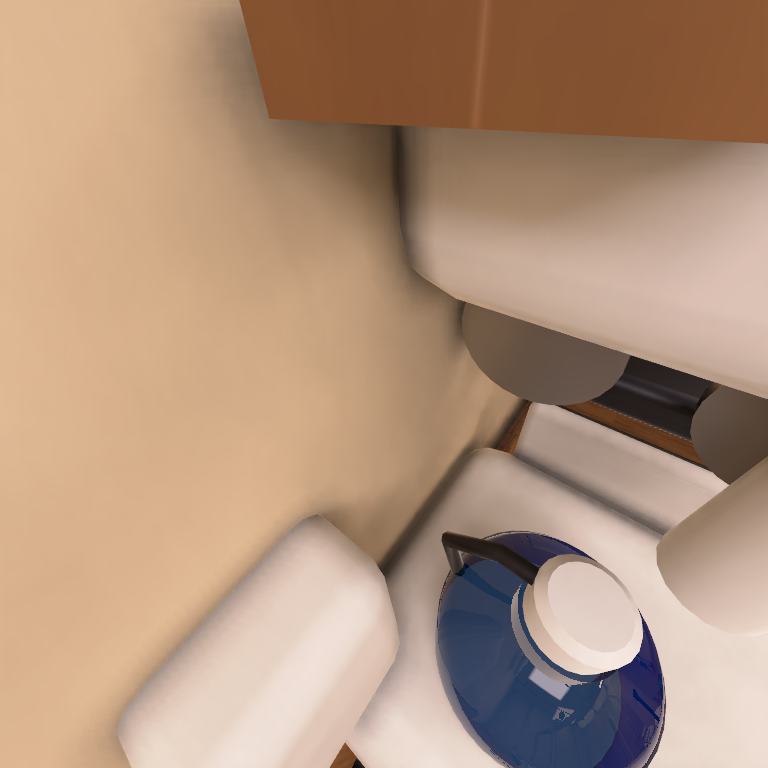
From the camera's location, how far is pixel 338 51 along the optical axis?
104mm

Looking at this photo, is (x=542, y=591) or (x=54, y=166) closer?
(x=54, y=166)

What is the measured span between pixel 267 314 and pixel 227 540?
182 millimetres

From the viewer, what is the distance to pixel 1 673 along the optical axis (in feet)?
0.569

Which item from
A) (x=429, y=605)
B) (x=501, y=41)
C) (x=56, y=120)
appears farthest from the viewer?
(x=429, y=605)

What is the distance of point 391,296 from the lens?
0.308 m

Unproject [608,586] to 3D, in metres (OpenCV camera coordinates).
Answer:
(0.206, 0.186, 0.314)

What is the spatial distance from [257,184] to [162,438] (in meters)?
0.145

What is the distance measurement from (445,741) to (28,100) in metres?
0.689

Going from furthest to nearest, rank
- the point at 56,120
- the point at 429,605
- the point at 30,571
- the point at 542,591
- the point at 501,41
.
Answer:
the point at 429,605 > the point at 542,591 > the point at 30,571 > the point at 56,120 > the point at 501,41

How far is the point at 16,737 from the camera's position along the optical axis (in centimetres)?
19.4

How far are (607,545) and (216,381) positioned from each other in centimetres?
69.7

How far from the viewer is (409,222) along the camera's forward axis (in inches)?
10.46

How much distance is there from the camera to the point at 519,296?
0.245 metres

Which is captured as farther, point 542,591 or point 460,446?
point 460,446

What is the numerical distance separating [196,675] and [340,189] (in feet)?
1.205

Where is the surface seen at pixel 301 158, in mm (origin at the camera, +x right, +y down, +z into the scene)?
(-45, -123, 187)

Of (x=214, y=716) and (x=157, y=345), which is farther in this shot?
(x=214, y=716)

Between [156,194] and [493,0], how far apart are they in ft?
0.450

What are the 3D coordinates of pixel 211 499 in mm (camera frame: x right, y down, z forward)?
(-120, 80, 237)

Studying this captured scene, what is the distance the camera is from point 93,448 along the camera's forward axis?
0.539 feet

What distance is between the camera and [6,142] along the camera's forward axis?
108mm

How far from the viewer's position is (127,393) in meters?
0.166
